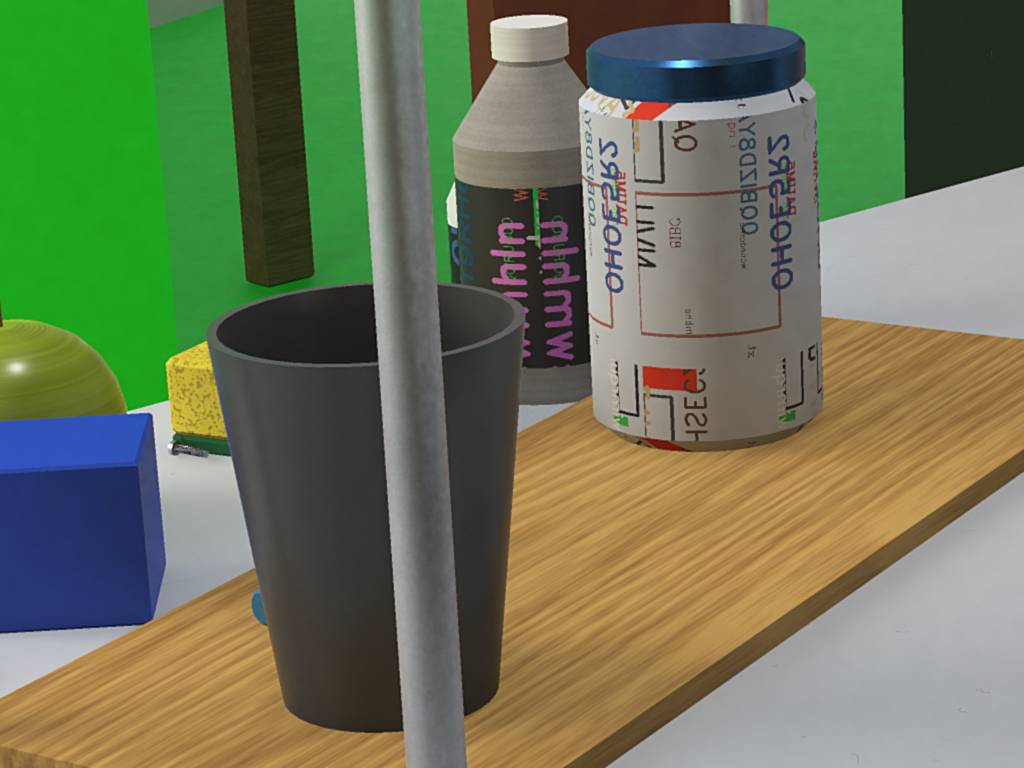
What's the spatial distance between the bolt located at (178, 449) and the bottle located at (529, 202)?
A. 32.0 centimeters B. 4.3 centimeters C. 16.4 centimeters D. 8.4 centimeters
C.
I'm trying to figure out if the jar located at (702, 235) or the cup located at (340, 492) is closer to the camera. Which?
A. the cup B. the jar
A.
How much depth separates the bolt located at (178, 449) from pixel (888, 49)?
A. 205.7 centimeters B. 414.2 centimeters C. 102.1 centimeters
B.
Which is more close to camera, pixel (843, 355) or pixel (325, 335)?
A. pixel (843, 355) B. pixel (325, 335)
B.
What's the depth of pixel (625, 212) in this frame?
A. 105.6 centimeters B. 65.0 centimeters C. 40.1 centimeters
A.
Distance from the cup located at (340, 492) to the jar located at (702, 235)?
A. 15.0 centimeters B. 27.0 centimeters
B.
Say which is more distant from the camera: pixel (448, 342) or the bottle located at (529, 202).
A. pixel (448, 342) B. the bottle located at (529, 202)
B.
